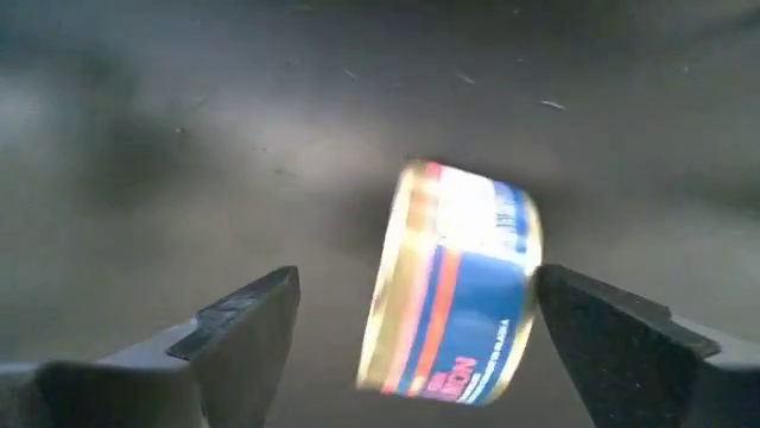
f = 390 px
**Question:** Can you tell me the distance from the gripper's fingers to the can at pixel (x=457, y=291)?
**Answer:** 10 millimeters

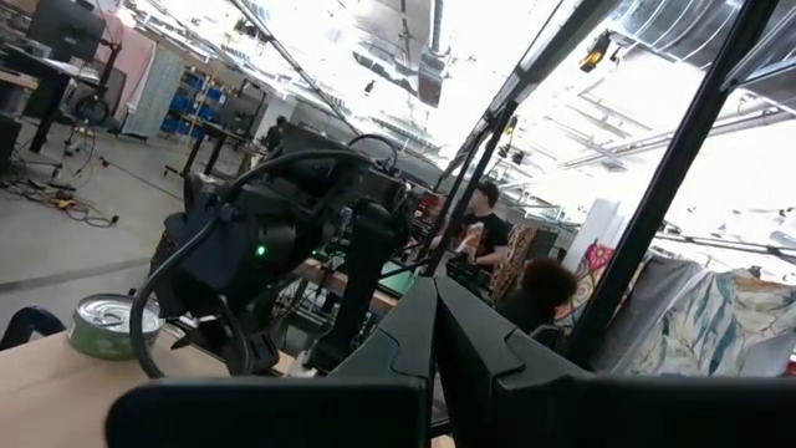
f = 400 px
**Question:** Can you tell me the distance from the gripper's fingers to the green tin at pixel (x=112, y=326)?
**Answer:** 436 millimeters

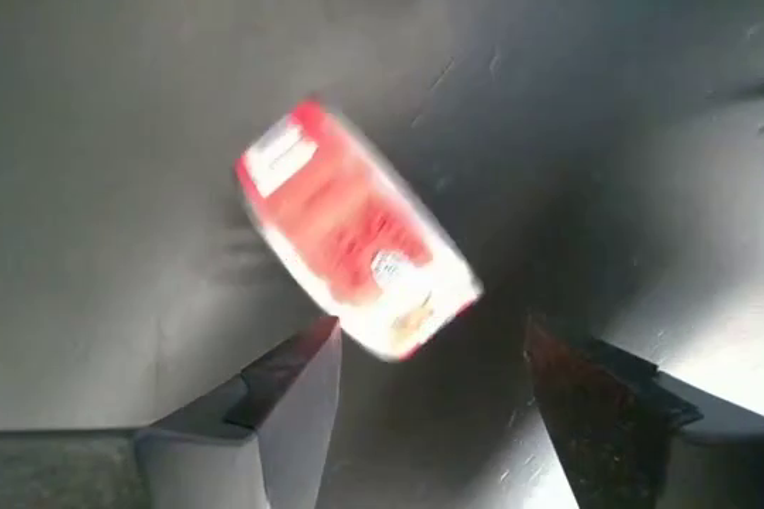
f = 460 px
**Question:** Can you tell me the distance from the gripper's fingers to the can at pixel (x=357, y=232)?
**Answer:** 32 millimeters

